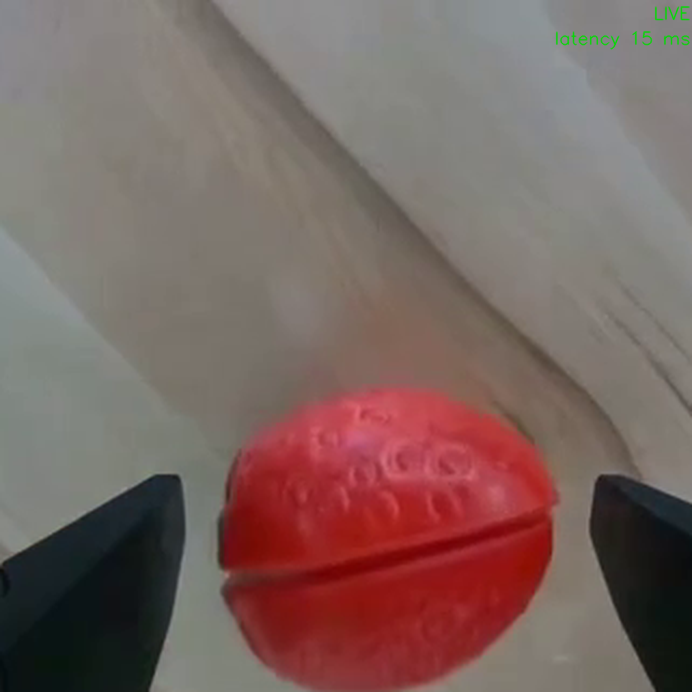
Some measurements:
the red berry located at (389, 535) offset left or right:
4 mm to the left.
